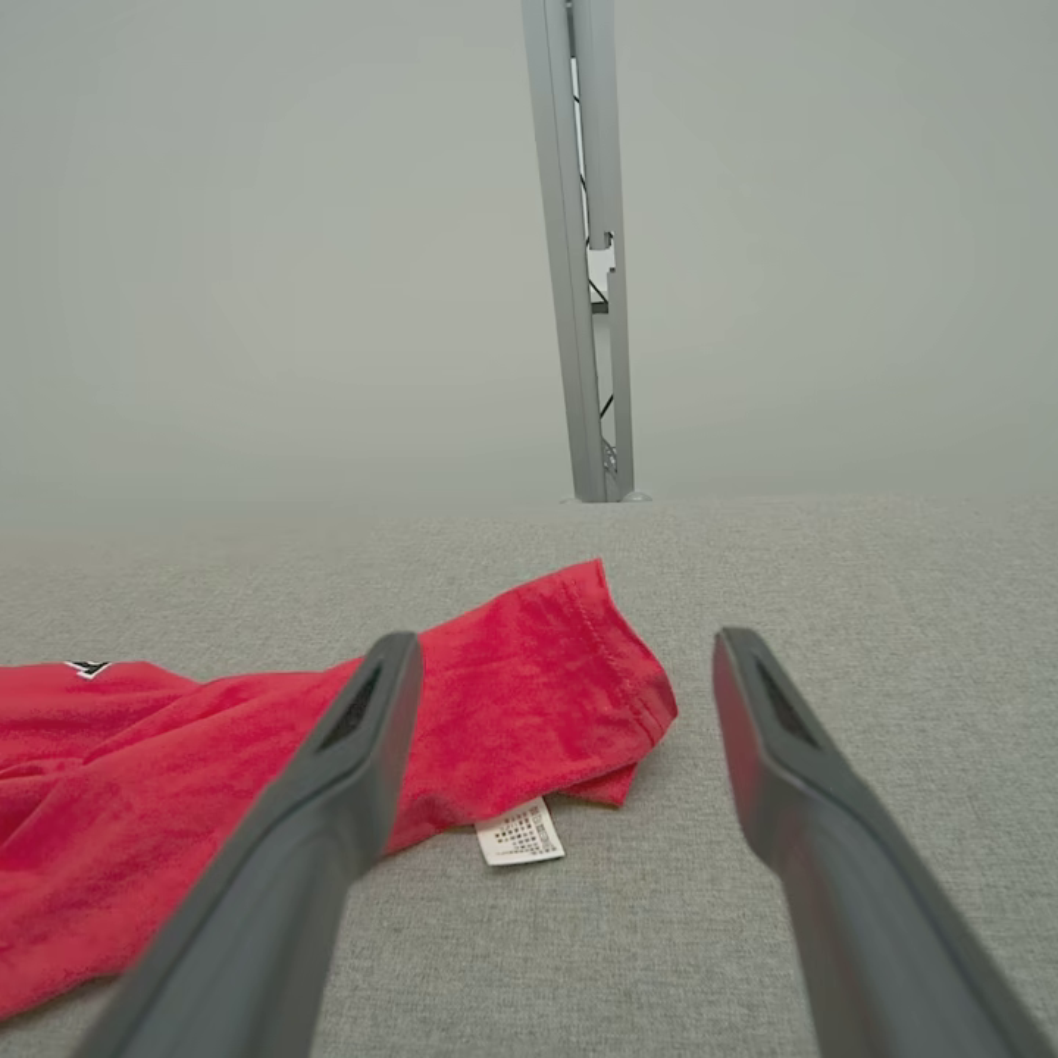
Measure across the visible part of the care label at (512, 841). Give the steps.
Physical span ≈ 2.4 cm
Edge pixels: (482, 853), (552, 826)
Span in pixels = √((552 - 482)² + (853 - 826)²) = 75 px
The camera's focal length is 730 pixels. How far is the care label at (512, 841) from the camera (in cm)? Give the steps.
Depth = focal length × physical span / span in pixels = 730 × 2.4 / 75 = 23.4 cm
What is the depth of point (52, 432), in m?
0.818
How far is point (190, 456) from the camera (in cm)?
81.5
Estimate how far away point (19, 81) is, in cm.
63.3
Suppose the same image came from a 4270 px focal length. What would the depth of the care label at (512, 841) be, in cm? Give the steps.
Depth = focal length × physical span / span in pixels = 4270 × 2.4 / 75 = 136.6 cm
